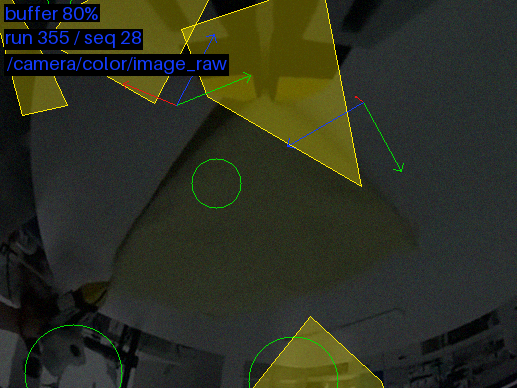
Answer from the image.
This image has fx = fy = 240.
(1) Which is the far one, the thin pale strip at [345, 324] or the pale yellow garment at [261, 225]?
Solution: the thin pale strip
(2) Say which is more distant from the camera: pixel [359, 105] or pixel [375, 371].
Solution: pixel [375, 371]
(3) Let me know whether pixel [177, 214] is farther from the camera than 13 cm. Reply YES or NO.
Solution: YES
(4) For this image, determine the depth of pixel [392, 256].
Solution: 22.9 cm
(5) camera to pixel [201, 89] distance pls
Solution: 12.8 cm
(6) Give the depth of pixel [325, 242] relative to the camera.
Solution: 21.1 cm
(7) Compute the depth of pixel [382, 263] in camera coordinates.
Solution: 24.1 cm
